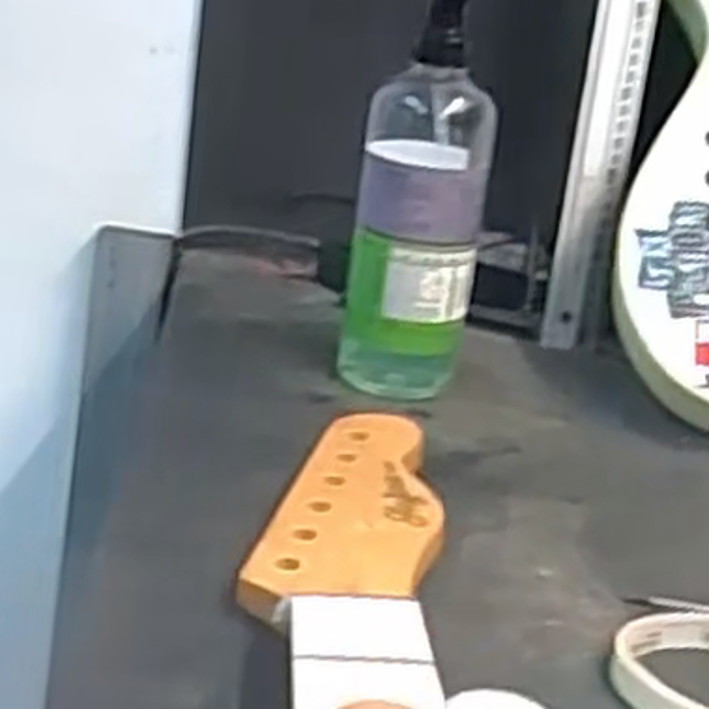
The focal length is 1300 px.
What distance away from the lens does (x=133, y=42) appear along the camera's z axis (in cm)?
94.5

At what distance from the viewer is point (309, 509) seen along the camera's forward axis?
20.89 inches

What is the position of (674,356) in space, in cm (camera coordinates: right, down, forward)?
(16.7, 0.1, 67.7)

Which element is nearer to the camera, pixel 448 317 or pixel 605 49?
pixel 448 317

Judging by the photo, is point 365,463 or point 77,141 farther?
point 77,141

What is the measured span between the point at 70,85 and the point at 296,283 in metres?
0.274

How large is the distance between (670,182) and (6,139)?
1.855ft

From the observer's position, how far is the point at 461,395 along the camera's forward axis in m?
0.721

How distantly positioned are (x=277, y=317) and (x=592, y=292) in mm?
198

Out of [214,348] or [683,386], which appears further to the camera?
[214,348]

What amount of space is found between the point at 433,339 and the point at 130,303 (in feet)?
0.812

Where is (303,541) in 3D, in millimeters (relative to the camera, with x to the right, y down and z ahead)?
(-20, 73, 504)

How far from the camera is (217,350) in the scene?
74.9 cm

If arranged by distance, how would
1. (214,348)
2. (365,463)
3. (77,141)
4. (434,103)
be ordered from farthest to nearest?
(77,141), (214,348), (434,103), (365,463)

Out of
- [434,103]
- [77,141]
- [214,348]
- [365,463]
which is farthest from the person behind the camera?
[77,141]

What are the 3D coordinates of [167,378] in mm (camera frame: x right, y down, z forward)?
(-103, 13, 718)

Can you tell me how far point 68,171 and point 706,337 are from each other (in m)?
0.575

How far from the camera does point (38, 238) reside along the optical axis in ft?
3.518

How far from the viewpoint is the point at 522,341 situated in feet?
2.691

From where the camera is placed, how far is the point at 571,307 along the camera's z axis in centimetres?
81.2

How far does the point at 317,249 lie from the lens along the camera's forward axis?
0.900 m

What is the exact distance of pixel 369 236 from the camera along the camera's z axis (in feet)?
2.249

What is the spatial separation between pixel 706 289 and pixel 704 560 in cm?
18.4
